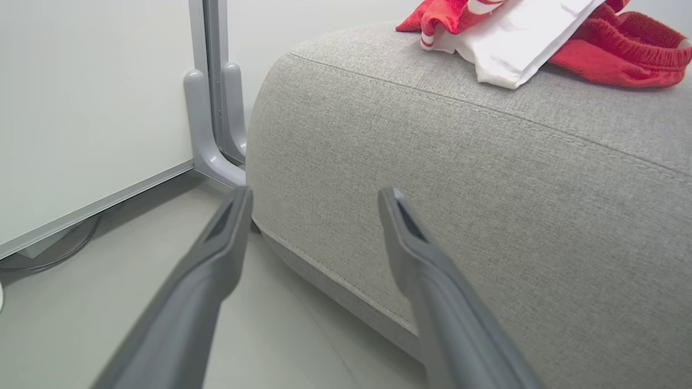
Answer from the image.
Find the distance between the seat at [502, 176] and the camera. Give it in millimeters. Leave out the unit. 232
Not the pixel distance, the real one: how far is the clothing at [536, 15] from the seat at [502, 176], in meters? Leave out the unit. 0.125
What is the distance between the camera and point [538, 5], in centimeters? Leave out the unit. 24.2
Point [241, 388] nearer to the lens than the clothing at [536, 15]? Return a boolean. false
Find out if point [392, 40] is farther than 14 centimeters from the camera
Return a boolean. true
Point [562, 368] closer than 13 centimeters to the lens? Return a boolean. false
